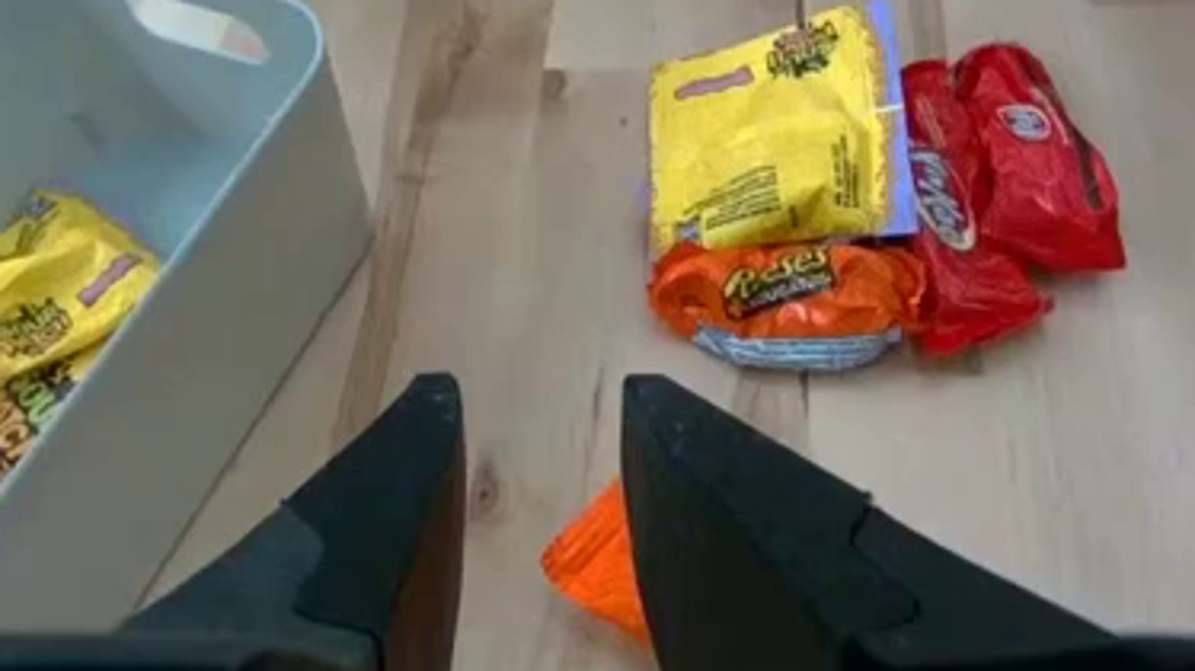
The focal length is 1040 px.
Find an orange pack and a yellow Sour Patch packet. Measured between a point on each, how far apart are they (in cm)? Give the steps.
Orange pack: at (800, 305), depth ≈ 27.3 cm
Yellow Sour Patch packet: at (778, 132), depth ≈ 29.6 cm
Gap in the image plane ≈ 4.8 cm
Depth gap = 29.6 - 27.3 = 2.3 cm
Straight-line distance = √(gap in the image plane² + depth gap²) = √(4.8² + 2.3²) = 5.3 cm
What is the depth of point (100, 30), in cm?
34.9
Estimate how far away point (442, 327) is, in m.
0.31
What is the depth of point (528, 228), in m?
0.33
